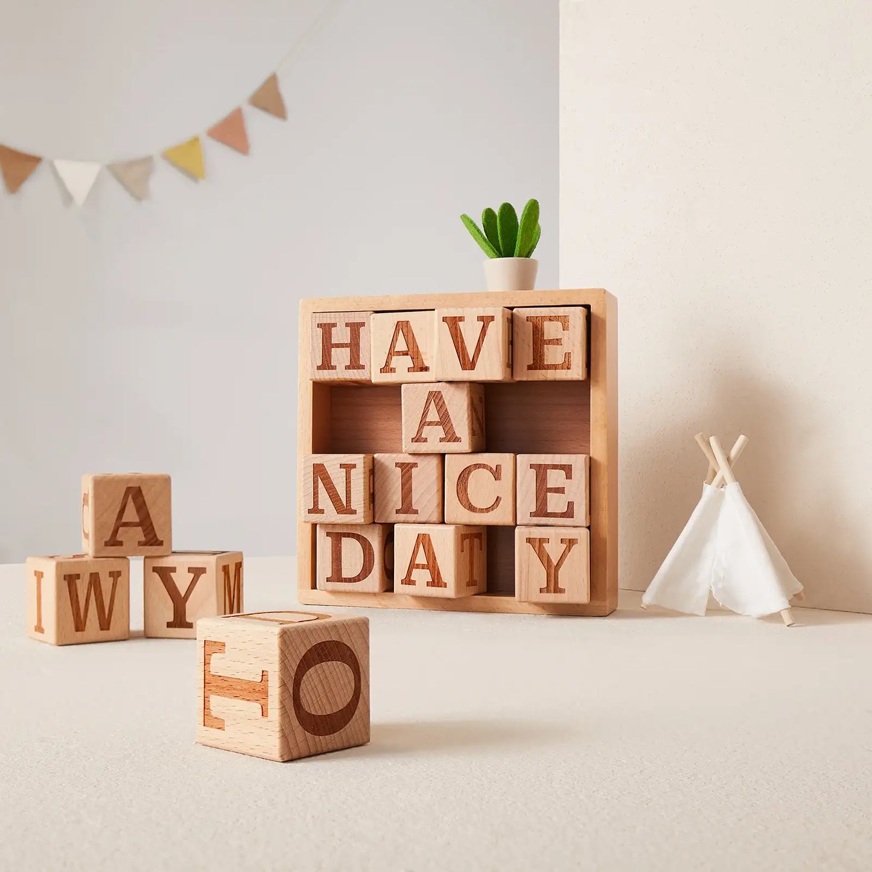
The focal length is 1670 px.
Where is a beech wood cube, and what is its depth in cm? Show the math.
Location: (282, 683)
Edges: (199, 683), (368, 683)
Span in the image = 368 - 199 = 169 px
True span ≈ 5.8 cm
Depth = focal length * true span / span in the image = 1670 * 5.8 / 169 = 57.3 cm
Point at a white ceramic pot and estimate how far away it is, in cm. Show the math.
Location: (511, 273)
Edges: (485, 273), (535, 273)
Span in the image = 535 - 485 = 50 px
True span ≈ 2.6 cm
Depth = focal length * true span / span in the image = 1670 * 2.6 / 50 = 86.8 cm
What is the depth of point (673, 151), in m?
0.900
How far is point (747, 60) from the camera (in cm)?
87.1
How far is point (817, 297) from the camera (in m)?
0.845
